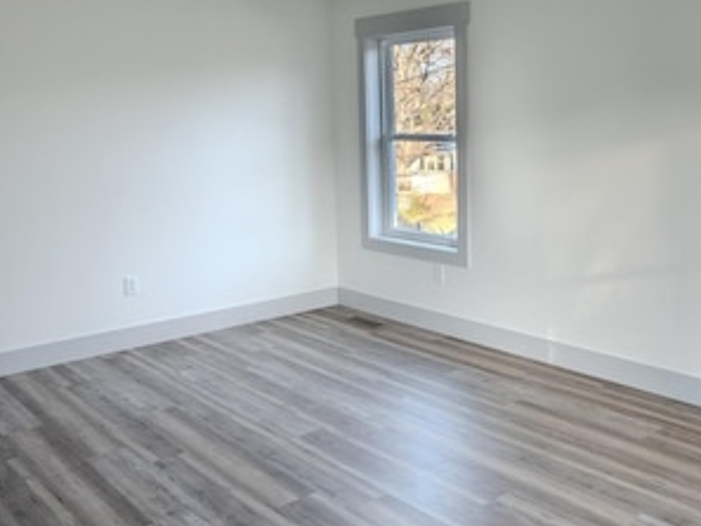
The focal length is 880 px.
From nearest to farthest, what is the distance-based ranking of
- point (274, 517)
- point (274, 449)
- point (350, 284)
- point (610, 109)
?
1. point (274, 517)
2. point (274, 449)
3. point (610, 109)
4. point (350, 284)

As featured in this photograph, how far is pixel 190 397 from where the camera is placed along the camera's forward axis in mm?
5096

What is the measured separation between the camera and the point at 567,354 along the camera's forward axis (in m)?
5.41

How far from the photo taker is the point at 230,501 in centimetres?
368

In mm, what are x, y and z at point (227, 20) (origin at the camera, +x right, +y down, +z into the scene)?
(-858, -1704, 6500)

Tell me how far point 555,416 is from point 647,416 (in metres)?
0.49

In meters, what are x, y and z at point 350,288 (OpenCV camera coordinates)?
(0.01, 0.22, 7.20)

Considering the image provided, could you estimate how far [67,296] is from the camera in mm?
5957

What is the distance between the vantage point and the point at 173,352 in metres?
6.09

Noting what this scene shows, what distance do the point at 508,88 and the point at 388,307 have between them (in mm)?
2002

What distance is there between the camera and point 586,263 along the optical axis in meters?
5.24

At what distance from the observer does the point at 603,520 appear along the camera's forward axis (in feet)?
11.0

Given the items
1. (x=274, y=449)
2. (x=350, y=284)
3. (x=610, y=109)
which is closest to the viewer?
(x=274, y=449)

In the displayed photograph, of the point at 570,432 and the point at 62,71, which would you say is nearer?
the point at 570,432

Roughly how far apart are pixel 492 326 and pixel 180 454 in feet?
8.30

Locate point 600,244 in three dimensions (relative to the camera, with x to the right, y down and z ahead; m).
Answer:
(1.48, -0.11, 5.14)

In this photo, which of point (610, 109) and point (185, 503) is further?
point (610, 109)

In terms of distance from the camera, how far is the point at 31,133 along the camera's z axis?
5716mm

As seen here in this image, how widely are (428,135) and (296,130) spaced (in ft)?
3.68

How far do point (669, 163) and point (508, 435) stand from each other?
5.64 ft

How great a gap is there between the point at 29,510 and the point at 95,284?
2.58 metres

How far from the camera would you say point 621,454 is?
13.3 ft

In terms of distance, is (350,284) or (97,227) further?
(350,284)
